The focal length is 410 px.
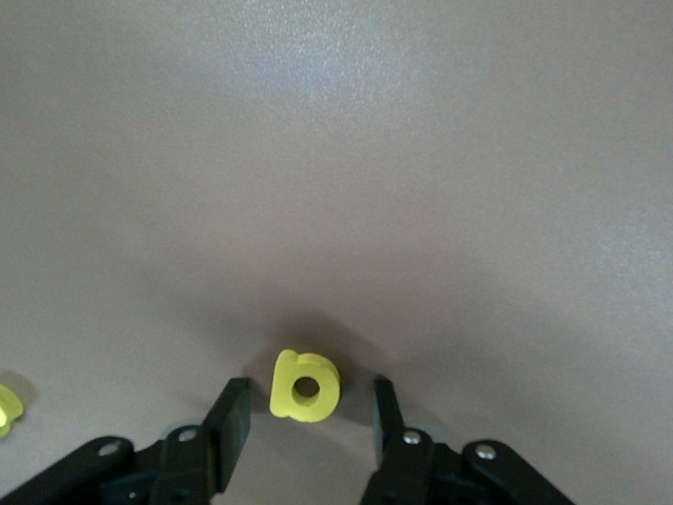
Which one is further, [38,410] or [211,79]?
[38,410]

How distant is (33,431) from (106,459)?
94mm

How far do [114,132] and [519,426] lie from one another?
0.19m

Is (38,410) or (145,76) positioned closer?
(145,76)

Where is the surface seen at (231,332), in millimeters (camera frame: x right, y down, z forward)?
(-41, 30, 154)

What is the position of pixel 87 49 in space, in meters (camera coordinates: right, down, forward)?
(-0.088, -0.071, 0.140)

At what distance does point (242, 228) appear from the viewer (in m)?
0.15

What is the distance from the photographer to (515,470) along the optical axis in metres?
0.10

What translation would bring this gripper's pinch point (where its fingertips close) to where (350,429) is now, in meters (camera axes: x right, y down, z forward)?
(0.015, 0.009, -0.006)

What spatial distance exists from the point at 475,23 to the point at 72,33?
138 mm

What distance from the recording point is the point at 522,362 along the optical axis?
0.492 feet

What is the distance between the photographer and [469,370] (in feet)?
0.50

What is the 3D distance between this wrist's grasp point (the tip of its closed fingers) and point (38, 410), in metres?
0.11

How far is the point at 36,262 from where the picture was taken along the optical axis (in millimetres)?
154

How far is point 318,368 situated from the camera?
0.482 ft

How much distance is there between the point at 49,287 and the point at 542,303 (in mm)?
185

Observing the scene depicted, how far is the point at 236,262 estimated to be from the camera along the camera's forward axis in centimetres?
15.0

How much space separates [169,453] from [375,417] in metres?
0.07

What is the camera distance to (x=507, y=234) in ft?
0.47

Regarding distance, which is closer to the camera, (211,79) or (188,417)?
(211,79)

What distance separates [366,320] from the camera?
15.1 cm

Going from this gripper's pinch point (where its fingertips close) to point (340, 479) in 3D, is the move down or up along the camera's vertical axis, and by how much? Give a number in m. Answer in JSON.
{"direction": "down", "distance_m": 0.030}

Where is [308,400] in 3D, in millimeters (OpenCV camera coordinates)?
(-12, 55, 153)

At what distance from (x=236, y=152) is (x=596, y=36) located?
0.13 metres

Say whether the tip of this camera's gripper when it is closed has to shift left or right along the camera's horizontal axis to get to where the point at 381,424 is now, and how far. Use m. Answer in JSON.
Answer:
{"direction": "right", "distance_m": 0.024}
